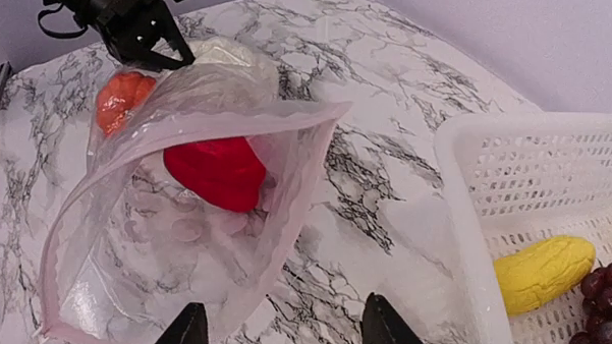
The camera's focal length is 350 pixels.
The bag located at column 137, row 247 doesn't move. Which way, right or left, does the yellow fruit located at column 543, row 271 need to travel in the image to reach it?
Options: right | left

left

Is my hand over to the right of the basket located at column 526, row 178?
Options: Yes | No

No

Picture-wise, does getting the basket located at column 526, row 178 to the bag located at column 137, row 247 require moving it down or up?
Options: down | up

down

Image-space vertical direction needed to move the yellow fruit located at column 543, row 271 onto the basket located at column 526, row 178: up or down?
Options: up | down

up

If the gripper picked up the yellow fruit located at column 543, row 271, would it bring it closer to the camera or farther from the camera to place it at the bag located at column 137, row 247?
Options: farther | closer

farther

